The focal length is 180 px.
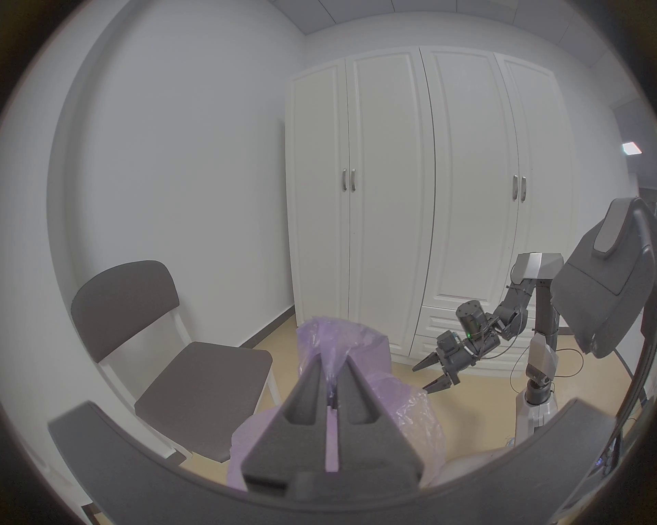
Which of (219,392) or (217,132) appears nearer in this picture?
(219,392)

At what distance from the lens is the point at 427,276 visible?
2.563ft

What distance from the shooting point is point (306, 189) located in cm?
94.2

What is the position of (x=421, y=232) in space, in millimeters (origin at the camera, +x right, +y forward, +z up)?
(428, 746, 140)

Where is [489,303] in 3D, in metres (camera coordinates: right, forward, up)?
(0.793, 0.667, -0.199)

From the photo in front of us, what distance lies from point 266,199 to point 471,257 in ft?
4.030

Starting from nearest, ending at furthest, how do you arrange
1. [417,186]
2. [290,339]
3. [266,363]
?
[266,363] < [417,186] < [290,339]

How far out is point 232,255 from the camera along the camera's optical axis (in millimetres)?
948

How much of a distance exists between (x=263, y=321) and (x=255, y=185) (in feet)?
3.136

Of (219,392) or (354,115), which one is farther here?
(354,115)

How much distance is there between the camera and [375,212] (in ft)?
2.685

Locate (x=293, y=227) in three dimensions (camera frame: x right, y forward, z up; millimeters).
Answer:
(-204, 1045, 214)

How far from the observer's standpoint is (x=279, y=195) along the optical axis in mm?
1238

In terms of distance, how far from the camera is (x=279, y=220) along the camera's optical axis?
4.209 ft

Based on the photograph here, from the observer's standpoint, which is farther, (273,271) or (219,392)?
(273,271)

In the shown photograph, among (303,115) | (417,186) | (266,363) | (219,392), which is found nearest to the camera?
(219,392)

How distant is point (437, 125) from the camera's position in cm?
57.1

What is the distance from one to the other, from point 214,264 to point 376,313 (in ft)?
3.040

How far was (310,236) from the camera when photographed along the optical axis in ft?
3.320

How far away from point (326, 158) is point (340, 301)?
804 millimetres

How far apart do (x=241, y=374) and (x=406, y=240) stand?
2.781 feet

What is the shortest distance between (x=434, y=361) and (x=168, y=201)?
1.103 m

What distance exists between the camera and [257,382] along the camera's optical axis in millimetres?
443
